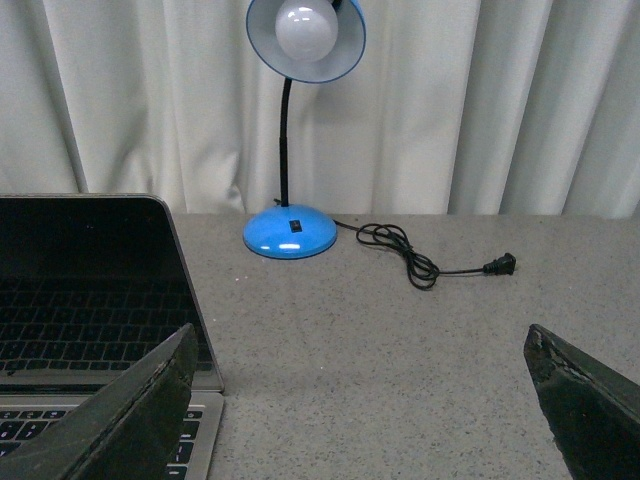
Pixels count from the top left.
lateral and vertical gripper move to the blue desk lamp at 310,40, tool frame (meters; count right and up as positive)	[-0.018, 0.050]
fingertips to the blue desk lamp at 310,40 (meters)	0.330
